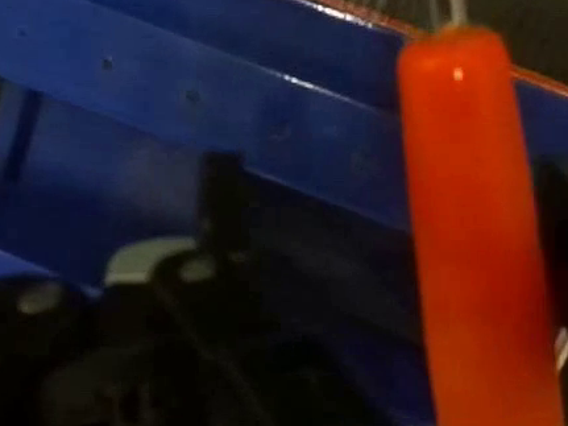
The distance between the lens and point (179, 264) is 12.4 cm.
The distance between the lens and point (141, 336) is 11.7 cm.
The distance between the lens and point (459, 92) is 15.6 cm.
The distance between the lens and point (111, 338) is 11.6 cm.
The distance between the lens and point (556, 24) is 27.4 cm.
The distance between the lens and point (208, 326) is 10.9 cm.
